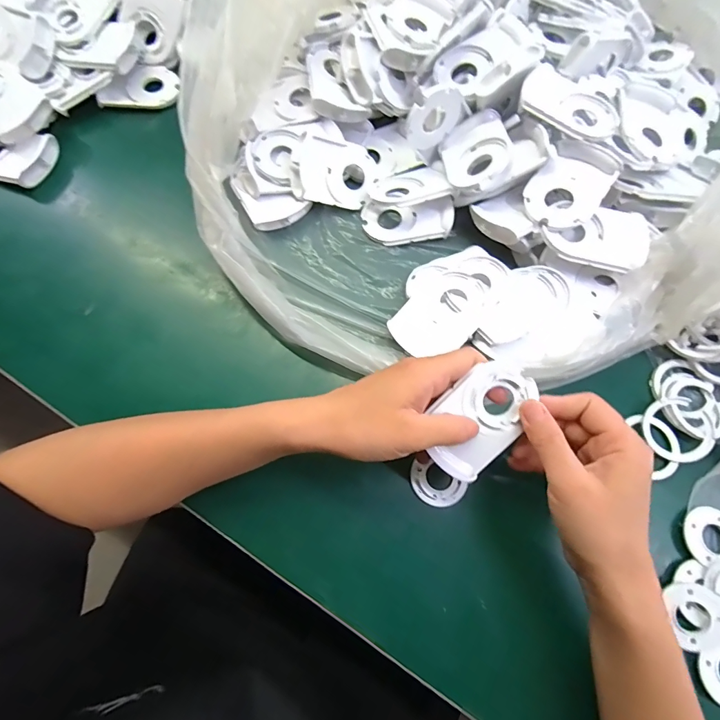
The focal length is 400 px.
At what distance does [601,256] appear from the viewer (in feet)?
1.083

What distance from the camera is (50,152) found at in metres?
0.384

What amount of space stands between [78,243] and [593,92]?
1.610 feet

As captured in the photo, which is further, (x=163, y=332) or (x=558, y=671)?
(x=163, y=332)

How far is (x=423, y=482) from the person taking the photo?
1.011 feet

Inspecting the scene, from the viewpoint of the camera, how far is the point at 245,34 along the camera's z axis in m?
0.316

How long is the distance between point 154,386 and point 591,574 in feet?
1.115

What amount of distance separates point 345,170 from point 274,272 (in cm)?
12.7

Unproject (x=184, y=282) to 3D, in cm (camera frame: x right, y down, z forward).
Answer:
(-15.8, -7.0, 35.6)

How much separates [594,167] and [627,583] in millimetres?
318

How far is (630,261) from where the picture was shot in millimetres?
326

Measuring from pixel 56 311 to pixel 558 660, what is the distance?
47.8cm

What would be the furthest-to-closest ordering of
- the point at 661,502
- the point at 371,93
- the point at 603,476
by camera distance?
the point at 371,93, the point at 661,502, the point at 603,476

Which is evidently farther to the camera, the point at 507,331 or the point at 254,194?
the point at 254,194

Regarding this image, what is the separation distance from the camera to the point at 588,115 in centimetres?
34.6

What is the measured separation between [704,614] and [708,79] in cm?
55.4

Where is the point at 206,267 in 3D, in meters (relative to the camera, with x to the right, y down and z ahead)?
(-0.142, -0.085, 0.367)

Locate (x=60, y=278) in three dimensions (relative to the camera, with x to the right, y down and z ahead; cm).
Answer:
(-26.2, -7.2, 34.6)

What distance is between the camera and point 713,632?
0.281m

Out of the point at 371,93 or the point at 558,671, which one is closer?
the point at 558,671

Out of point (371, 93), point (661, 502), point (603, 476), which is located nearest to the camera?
point (603, 476)

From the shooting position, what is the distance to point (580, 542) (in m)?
0.233

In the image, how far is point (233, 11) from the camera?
31.3 centimetres
